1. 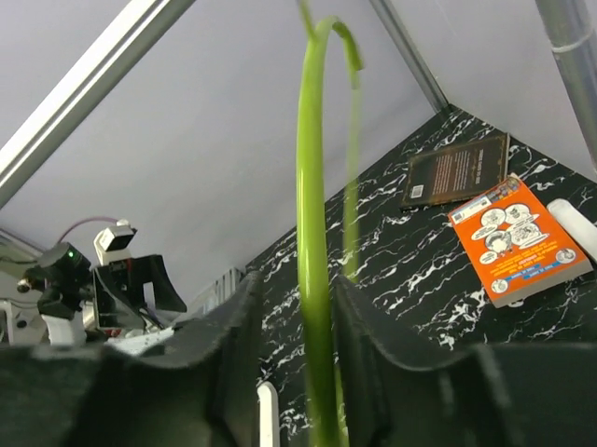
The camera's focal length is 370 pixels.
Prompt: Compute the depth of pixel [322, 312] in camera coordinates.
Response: 12.9cm.

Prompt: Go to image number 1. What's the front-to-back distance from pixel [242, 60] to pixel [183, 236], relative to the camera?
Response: 22.0cm.

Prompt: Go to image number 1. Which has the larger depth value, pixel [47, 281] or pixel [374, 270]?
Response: Pixel [374, 270].

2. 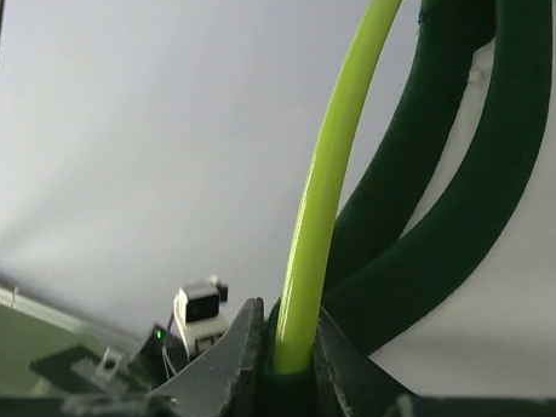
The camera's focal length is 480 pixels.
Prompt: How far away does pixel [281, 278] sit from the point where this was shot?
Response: 89.6cm.

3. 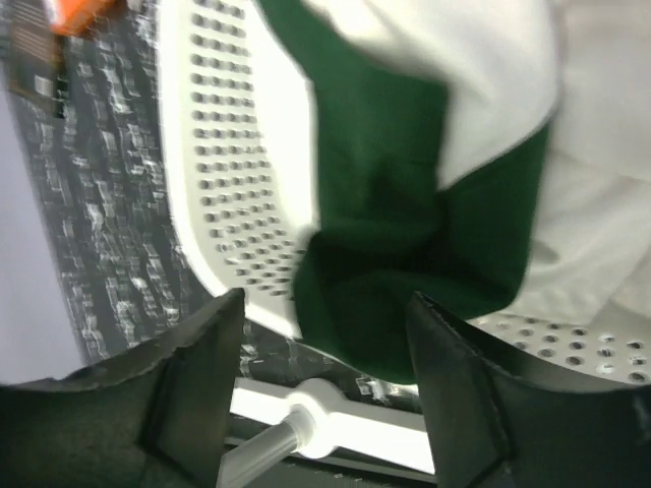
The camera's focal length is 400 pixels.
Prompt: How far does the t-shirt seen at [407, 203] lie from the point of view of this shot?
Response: 14.6cm.

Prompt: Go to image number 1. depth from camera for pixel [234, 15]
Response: 74.2cm.

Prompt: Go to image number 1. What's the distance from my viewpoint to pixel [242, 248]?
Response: 107.2cm.

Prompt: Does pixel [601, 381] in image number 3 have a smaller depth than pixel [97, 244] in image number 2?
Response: Yes.

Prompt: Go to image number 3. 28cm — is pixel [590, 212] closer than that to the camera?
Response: Yes.

